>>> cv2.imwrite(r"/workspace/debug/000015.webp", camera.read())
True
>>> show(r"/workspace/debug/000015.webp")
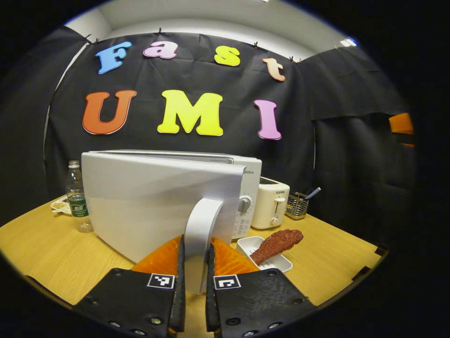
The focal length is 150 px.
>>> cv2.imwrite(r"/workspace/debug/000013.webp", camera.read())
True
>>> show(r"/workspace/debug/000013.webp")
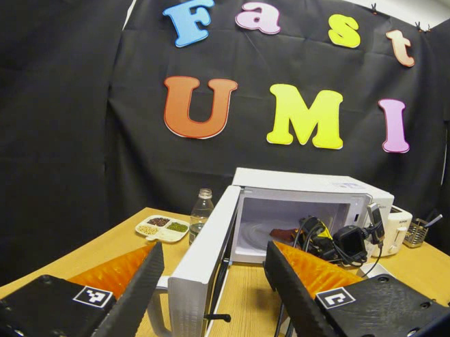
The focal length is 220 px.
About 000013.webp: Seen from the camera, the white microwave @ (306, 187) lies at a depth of 18 inches.
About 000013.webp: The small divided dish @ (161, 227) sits 25 inches from the camera.
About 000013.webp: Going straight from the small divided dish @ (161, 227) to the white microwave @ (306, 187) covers 17 inches.
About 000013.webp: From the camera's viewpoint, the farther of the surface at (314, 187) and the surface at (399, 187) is the surface at (399, 187).
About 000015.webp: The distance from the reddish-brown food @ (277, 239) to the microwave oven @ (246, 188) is 6 inches.
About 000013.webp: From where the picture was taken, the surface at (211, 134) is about 34 inches away.
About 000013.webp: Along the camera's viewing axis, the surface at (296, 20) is 30 inches out.
